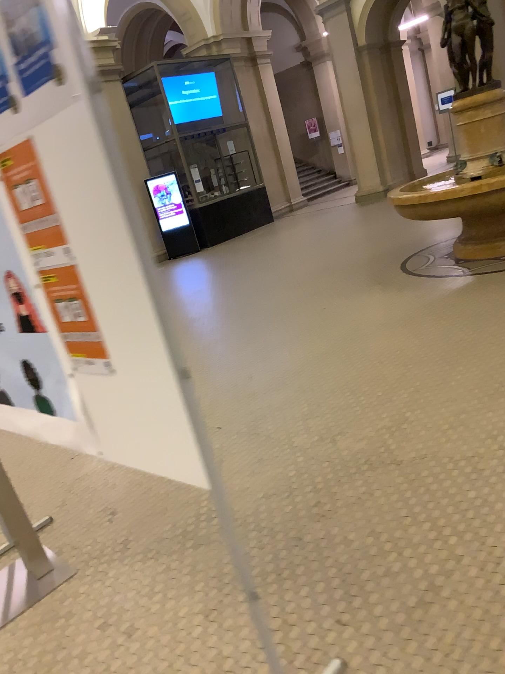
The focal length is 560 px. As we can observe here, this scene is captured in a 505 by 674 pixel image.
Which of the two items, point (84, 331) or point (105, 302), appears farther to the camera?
point (84, 331)

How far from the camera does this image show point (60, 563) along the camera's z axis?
2.49 metres

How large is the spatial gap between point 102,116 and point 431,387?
2.57 metres

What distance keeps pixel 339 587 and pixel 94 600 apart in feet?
3.21

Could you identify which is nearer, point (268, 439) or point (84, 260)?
point (84, 260)

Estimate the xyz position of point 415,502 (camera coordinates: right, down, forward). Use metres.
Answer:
(0.66, 0.69, 2.24)

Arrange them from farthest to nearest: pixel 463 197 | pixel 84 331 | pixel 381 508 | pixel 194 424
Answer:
pixel 463 197
pixel 381 508
pixel 84 331
pixel 194 424

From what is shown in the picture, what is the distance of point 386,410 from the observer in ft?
10.1

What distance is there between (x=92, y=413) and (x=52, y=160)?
27.4 inches

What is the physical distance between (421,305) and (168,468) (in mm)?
3665

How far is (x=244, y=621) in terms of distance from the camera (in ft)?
6.30

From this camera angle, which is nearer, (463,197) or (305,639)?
(305,639)

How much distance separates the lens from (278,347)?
4.57 metres

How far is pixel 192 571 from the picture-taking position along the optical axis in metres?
2.21

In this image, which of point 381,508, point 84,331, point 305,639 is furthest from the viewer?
point 381,508

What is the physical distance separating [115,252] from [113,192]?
13cm

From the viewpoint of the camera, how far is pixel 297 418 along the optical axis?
3.27 metres

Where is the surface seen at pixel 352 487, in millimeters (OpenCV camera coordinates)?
(447, 694, 2467)

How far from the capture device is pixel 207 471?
1323mm

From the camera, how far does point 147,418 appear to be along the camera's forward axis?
1.39 m

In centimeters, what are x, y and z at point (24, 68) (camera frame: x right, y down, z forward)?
(-49, -56, 121)

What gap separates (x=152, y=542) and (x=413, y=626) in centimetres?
120

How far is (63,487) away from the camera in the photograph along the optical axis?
3209 millimetres
